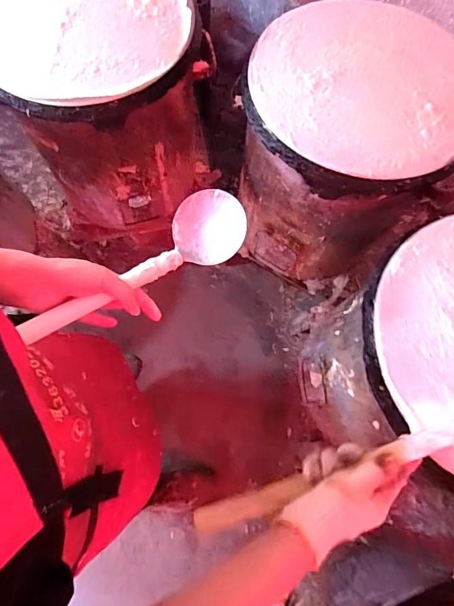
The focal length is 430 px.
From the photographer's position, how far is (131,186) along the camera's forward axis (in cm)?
90.4

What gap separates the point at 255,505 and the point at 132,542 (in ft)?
3.098

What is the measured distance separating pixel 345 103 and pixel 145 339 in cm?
105.7

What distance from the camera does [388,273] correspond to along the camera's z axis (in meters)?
0.598

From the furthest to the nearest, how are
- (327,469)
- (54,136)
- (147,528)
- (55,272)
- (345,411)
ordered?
1. (147,528)
2. (345,411)
3. (54,136)
4. (327,469)
5. (55,272)

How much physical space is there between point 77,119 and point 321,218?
1.501 feet

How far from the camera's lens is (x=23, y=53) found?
61.7 cm

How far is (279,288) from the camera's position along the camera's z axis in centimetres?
146.3

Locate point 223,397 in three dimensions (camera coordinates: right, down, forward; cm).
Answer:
(-1.5, 29.0, 144.0)

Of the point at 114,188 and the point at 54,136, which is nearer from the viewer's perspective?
the point at 54,136

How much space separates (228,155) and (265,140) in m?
1.131

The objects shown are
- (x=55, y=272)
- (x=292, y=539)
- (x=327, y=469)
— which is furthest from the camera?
(x=327, y=469)

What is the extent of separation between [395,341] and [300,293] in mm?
870

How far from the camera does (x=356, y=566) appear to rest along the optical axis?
2.421 feet

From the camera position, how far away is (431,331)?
58.7cm

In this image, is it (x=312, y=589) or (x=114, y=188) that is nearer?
(x=312, y=589)

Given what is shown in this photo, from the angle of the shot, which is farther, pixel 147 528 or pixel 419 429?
pixel 147 528

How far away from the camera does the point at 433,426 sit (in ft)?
1.783

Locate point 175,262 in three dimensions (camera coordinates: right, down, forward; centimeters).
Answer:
(-6.3, -5.1, 51.1)

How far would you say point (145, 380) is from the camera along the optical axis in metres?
1.455

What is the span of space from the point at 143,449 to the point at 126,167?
518 millimetres

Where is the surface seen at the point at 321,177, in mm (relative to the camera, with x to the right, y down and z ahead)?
(143, -194, 632)

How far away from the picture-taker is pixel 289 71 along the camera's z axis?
0.671m
